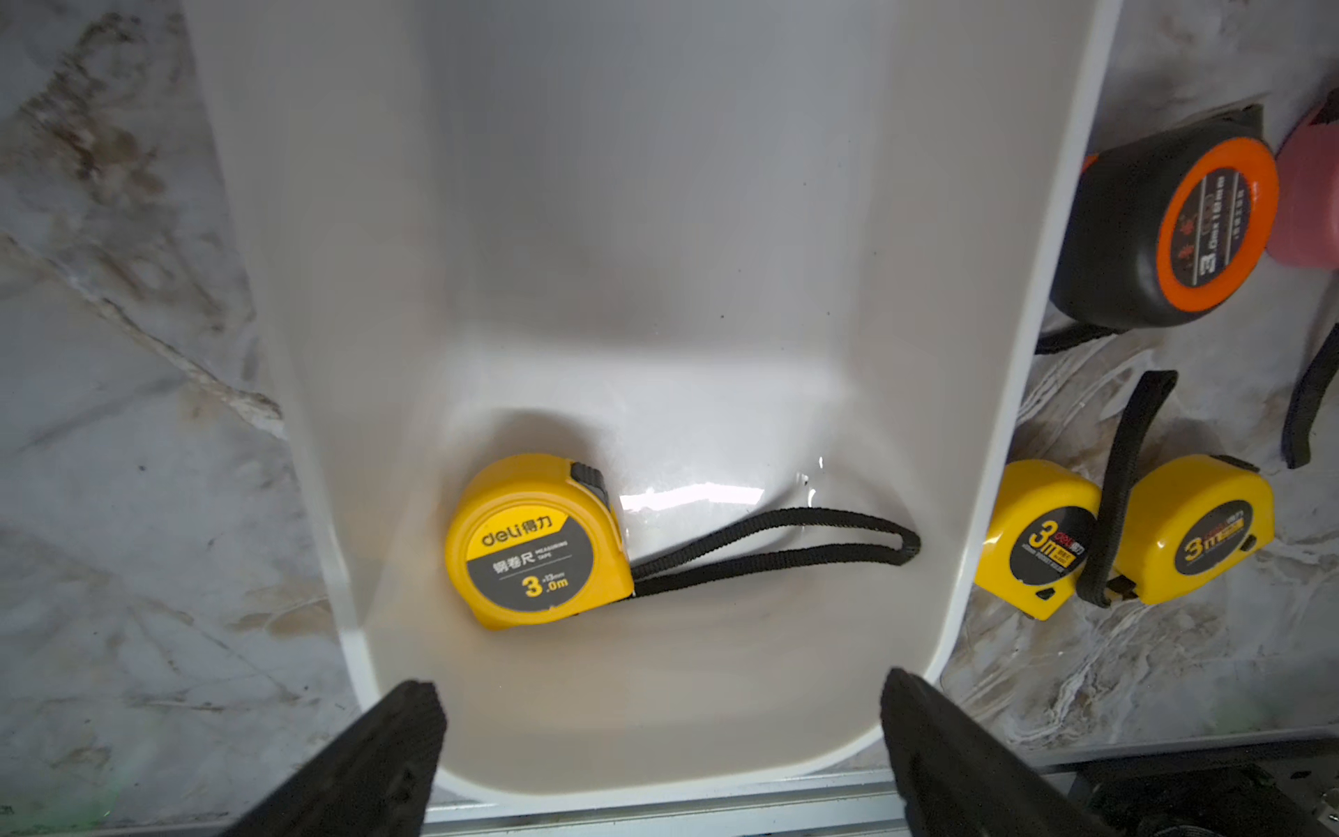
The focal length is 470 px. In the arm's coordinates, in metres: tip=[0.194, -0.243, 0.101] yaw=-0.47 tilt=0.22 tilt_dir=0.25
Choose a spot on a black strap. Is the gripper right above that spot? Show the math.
Black strap: pixel (834, 553)
Where the gripper would land: (624, 500)
Gap right in the picture ≈ 0.072 m
Gap up in the picture ≈ -0.011 m
Picture right, in the arm's axes = (cos(yaw), sin(yaw)) = (cos(-0.47), sin(-0.47)) = (0.892, -0.453)
Picture up, in the arm's axes = (-sin(yaw), cos(yaw)) = (0.453, 0.892)
Move = gap right · picture right + gap up · picture up = 0.072 · (0.892, -0.453) + (-0.011) · (0.453, 0.892) = (0.059, -0.042) m
New position = tip + move = (0.194, -0.243) + (0.059, -0.042) = (0.253, -0.285) m
Length of the move = √(0.059² + (-0.042)²) = 0.072 m
Lined up (within 0.02 m)? 0.072 ≥ 0.02, so no
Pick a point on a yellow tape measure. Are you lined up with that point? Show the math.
Yellow tape measure: pixel (1174, 530)
Where the gripper would land: (624, 500)
Gap right in the picture ≈ 0.220 m
Gap up in the picture ≈ -0.016 m
Picture right, in the arm's axes = (cos(yaw), sin(yaw)) = (cos(-0.47), sin(-0.47)) = (0.892, -0.453)
Picture up, in the arm's axes = (-sin(yaw), cos(yaw)) = (0.453, 0.892)
Move = gap right · picture right + gap up · picture up = 0.220 · (0.892, -0.453) + (-0.016) · (0.453, 0.892) = (0.189, -0.114) m
New position = tip + move = (0.194, -0.243) + (0.189, -0.114) = (0.383, -0.357) m
Length of the move = √(0.189² + (-0.114)²) = 0.221 m
Lined up (within 0.02 m)? 0.221 ≥ 0.02, so no
